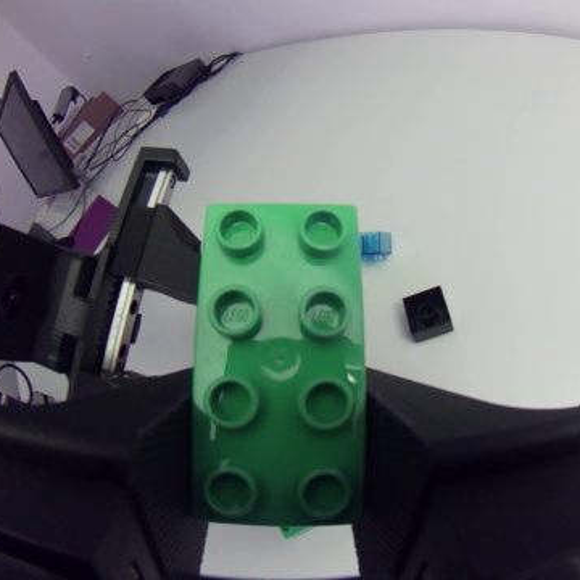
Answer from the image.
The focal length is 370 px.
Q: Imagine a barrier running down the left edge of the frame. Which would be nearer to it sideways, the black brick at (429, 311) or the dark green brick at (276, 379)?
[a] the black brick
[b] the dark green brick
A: b
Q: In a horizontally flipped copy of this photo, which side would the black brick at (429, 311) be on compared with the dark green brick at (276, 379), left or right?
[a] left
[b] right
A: a
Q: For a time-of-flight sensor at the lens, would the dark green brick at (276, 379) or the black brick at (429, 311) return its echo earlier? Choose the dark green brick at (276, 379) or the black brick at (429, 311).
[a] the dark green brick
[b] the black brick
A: a
